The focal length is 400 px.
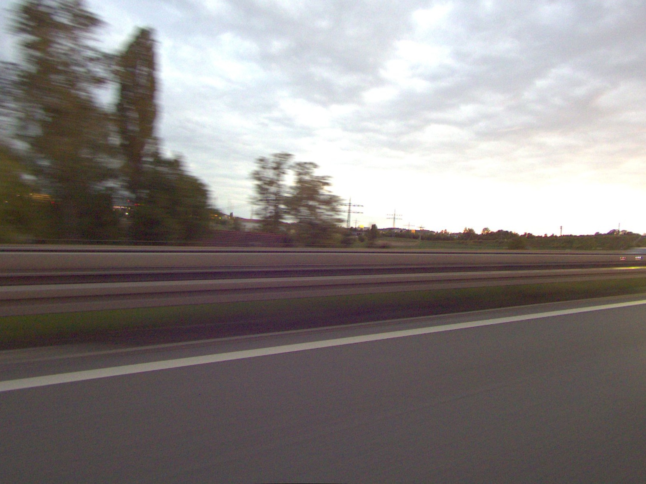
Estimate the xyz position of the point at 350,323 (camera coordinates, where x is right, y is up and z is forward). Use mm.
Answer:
(462, -1341, 6827)

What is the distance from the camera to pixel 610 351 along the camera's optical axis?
5852mm

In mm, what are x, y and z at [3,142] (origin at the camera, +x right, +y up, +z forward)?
(-36235, 10891, 43516)

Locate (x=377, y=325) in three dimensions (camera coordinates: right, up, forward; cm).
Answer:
(94, -141, 700)

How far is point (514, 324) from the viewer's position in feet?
24.9

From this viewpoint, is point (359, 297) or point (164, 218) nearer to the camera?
point (359, 297)

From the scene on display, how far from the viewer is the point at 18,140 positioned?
44.5 meters

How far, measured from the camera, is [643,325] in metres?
7.74

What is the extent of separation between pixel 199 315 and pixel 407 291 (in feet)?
15.9

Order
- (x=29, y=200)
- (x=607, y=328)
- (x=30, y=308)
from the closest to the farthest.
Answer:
(x=30, y=308), (x=607, y=328), (x=29, y=200)

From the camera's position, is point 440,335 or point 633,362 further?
point 440,335

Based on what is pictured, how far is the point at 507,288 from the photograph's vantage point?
35.5 feet

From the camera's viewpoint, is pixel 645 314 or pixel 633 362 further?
pixel 645 314

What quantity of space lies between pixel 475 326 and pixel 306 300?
3.15m

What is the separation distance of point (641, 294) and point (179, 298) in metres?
14.1

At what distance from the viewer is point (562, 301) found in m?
10.4

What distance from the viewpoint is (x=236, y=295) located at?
6.12m

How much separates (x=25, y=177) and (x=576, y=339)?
4775cm

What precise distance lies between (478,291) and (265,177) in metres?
61.4

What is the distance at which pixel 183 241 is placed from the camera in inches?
1872

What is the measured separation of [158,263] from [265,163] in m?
66.8

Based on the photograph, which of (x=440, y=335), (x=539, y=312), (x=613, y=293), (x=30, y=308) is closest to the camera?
(x=30, y=308)

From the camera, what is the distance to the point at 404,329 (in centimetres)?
671
